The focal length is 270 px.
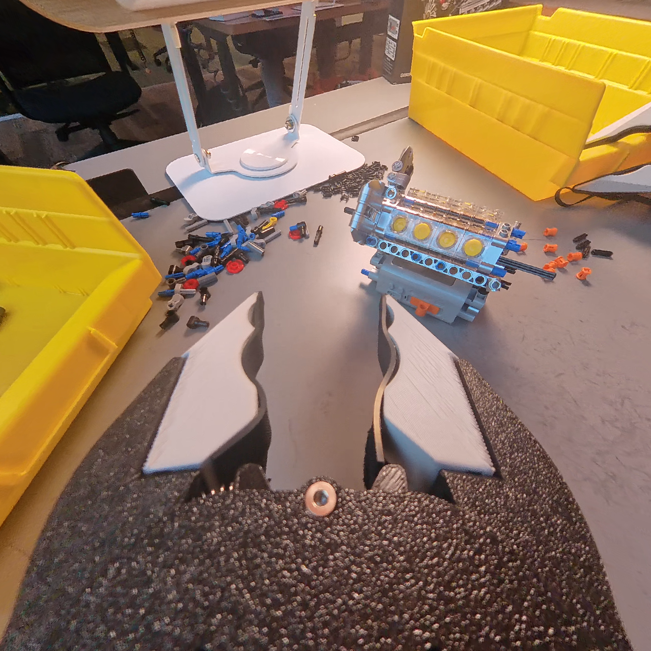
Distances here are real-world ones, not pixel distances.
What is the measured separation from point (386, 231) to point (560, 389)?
157 millimetres

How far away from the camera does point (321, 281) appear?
243 millimetres

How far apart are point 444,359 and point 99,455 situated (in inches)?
3.87

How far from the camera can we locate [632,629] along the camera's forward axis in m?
0.12

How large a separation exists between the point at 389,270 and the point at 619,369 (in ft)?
0.56

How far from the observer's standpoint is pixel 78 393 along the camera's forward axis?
15.5 centimetres

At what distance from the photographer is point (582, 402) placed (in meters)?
0.18

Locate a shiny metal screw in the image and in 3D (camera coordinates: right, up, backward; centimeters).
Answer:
(319, 499), at (-0.1, -3.5, -5.4)

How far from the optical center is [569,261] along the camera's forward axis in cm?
24.7

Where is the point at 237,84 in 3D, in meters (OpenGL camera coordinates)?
(-0.514, 1.414, -1.603)

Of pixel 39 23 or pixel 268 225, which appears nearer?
pixel 268 225

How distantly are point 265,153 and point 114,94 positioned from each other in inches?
65.73

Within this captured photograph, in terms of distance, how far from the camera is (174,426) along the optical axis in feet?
0.23

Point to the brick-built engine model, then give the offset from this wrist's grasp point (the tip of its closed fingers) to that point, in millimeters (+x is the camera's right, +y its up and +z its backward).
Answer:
[433, 253], offset (72, 33, -30)

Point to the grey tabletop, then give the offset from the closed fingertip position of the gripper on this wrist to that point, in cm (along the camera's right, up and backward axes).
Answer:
(528,370), offset (14.1, -4.5, -3.7)

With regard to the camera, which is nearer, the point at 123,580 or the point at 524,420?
the point at 123,580

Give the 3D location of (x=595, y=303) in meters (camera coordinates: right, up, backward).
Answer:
(0.217, 0.018, -0.220)

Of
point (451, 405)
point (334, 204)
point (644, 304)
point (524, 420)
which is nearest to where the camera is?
point (451, 405)

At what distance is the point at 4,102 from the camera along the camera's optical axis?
2356 mm

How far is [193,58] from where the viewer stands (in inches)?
56.11
